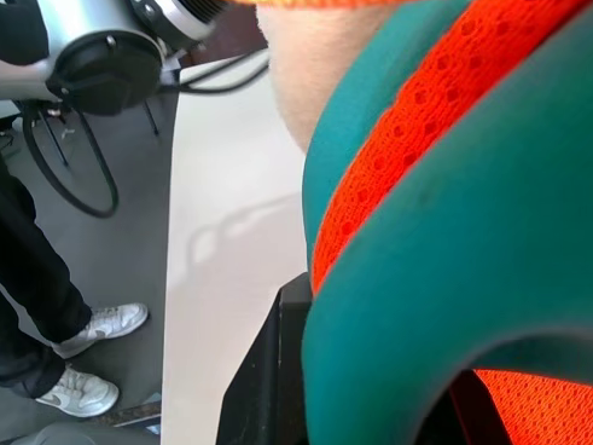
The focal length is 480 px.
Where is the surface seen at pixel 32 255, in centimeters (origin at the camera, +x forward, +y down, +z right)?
(94.2, 6.6, -52.5)

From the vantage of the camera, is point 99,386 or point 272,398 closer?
point 272,398

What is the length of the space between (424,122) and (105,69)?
268 millimetres

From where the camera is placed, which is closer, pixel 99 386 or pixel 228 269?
pixel 228 269

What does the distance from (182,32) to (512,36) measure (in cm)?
25.8

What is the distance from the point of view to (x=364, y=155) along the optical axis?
0.06 meters

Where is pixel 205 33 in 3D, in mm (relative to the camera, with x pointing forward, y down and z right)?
(290, -113, -54)

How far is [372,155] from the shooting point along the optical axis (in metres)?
0.06

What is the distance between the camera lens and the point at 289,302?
0.257 feet

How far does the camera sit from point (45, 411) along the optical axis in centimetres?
102.9

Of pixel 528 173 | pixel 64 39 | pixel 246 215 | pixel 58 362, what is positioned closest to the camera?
pixel 528 173

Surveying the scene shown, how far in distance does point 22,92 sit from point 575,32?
30.8 cm

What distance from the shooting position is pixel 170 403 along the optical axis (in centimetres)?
29.4

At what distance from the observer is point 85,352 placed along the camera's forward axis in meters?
1.13

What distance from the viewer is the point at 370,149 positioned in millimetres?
63

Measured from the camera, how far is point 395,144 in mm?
61

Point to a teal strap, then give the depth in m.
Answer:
[501,256], 0.050 m

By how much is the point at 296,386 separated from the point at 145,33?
26.8 cm
